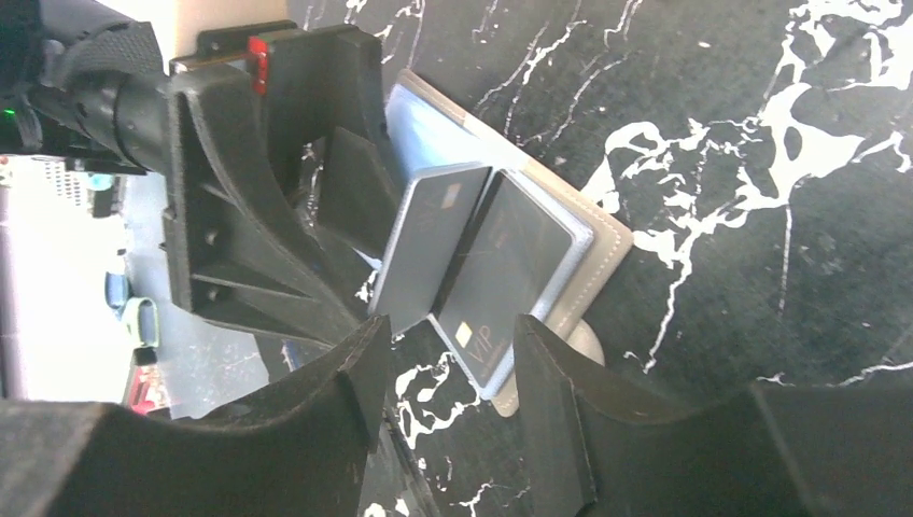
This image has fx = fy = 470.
Which direction and how far sideways to align the fingertips with the thin credit card at (x=528, y=242)?
0.031 m right
Along the approach vector, what's the offset from the TCP to the thin credit card at (x=528, y=242)?
0.047 m
